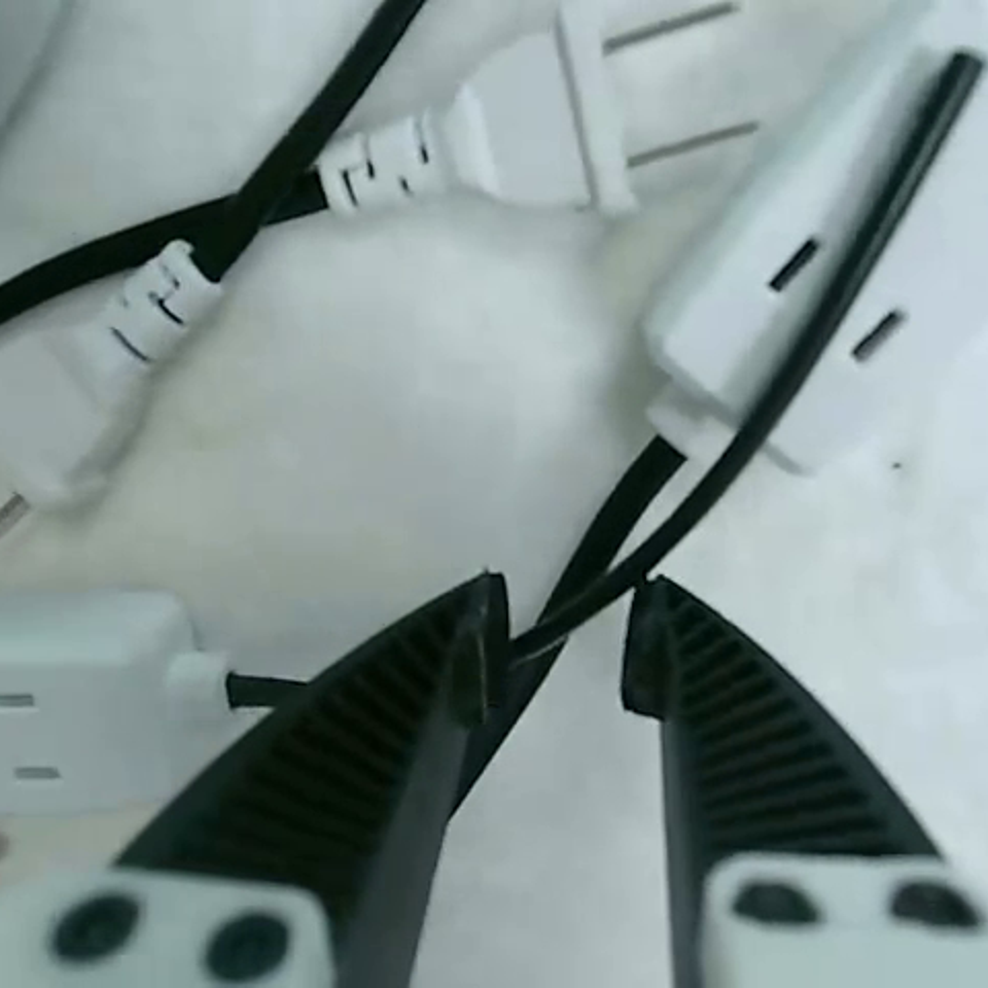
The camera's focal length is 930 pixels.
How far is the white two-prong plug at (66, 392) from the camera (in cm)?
13.1
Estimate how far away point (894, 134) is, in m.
0.095
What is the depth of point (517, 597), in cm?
14.0
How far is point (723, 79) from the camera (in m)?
0.114
